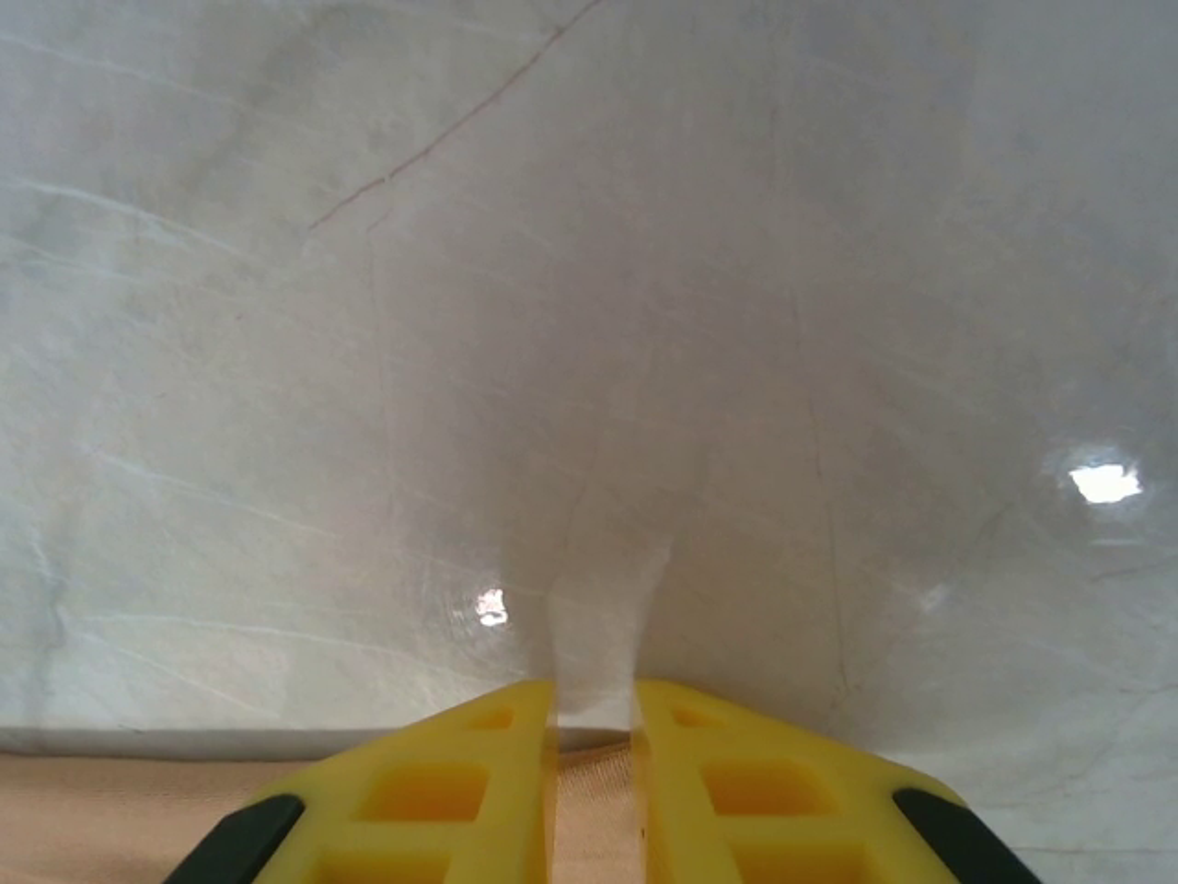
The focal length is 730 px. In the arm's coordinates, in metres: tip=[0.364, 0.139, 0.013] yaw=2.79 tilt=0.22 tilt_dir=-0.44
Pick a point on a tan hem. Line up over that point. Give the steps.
Tan hem: at (111, 811)
Going straight down, the gripper lands at: (594, 709)
Gap right in the picture ≈ -0.085 m
Gap up in the picture ≈ -0.038 m
Picture right, in the arm's axes = (cos(yaw), sin(yaw)) = (cos(2.79), sin(2.79)) = (-0.939, 0.344)
Picture up, in the arm's axes = (-sin(yaw), cos(yaw)) = (-0.344, -0.939)
Move = gap right × picture right + gap up × picture up = -0.085 × (-0.939, 0.344) + (-0.038) × (-0.344, -0.939) = (0.093, 0.006) m
Goal = tip + move = (0.364, 0.139) + (0.093, 0.006) = (0.457, 0.145) m
Distance to move = √(0.093² + 0.006²) = 0.093 m
Already lined up (within 0.02 m)? 0.093 ≥ 0.02, so no
